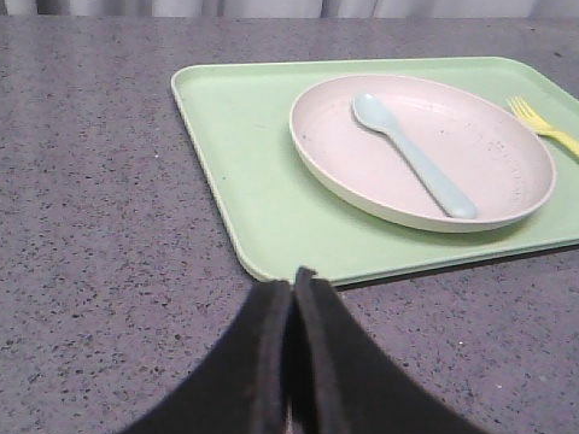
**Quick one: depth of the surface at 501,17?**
76.7 centimeters

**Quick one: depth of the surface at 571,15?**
81.3 centimeters

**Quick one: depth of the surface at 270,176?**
41.9 centimeters

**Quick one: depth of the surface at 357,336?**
9.5 centimeters

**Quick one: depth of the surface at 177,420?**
7.1 centimeters

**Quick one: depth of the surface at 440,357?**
32.0 centimeters

